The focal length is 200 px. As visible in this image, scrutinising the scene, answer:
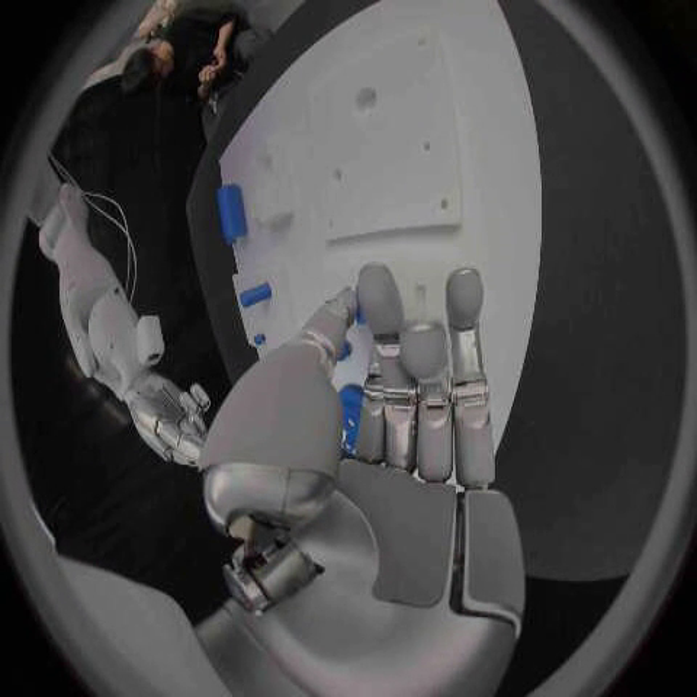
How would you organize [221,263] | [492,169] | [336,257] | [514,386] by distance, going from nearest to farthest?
[492,169], [514,386], [336,257], [221,263]

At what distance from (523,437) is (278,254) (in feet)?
0.94

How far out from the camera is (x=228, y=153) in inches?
8.13

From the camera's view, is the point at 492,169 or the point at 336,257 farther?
the point at 336,257

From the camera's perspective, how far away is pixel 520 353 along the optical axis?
0.11 meters

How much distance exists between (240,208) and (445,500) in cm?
31.8

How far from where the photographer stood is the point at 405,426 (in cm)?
9.0

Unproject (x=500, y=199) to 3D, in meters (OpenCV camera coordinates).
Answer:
(0.087, -0.071, 0.085)

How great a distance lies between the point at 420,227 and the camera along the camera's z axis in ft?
0.38

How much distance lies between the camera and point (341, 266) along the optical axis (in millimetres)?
164

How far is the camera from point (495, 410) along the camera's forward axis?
127 millimetres

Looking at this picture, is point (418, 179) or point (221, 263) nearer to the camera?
point (418, 179)

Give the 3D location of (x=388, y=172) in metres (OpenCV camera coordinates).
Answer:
(0.024, -0.096, 0.112)

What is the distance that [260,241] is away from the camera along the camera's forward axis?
8.85 inches

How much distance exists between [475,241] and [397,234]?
0.179ft

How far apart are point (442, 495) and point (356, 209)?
153mm

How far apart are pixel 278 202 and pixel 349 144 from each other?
85mm

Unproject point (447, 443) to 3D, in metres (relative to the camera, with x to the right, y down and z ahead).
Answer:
(0.043, 0.034, 0.080)

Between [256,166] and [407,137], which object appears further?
[256,166]

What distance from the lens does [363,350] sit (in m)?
0.18

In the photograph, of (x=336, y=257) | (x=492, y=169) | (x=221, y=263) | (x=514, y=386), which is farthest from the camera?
(x=221, y=263)

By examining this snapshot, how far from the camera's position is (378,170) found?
0.12 metres
